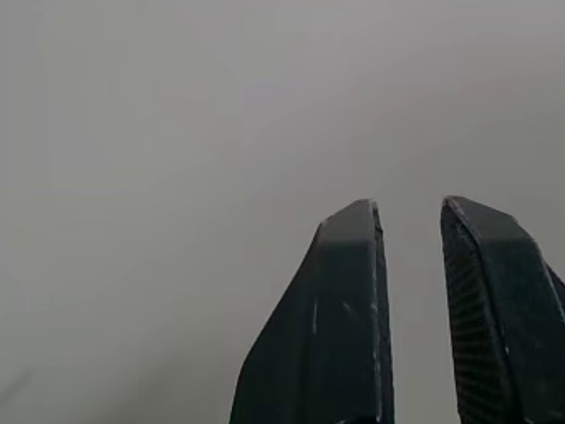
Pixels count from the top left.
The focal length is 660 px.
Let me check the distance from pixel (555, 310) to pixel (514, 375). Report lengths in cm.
about 1.0 cm

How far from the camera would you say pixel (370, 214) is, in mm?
about 87 mm

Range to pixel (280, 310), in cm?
about 7.4 cm

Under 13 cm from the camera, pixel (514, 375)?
yes

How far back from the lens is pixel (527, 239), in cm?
about 7.6 cm

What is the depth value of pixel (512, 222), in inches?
about 3.2 in

